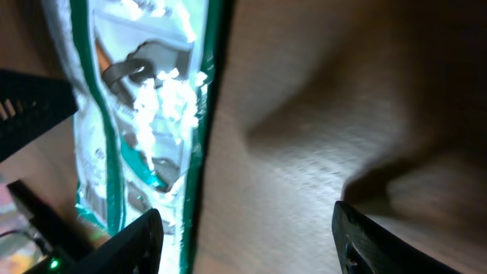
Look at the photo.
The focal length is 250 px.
left or right to line up w/ the green packet? Answer: left
How far must I push the gripper forward so the fingertips line up with the green packet, in inches? Answer: approx. 2.3in
